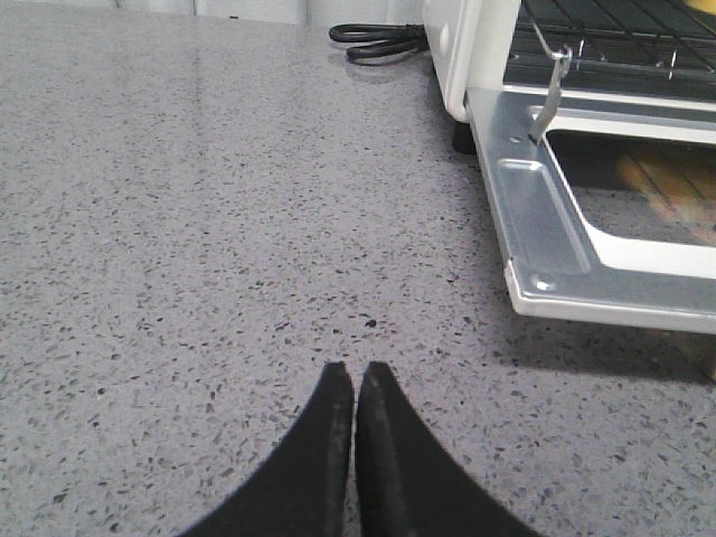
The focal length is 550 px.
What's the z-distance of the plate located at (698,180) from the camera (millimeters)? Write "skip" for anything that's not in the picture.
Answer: skip
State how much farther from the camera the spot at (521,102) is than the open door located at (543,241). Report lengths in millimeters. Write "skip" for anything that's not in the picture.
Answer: About 95 millimeters.
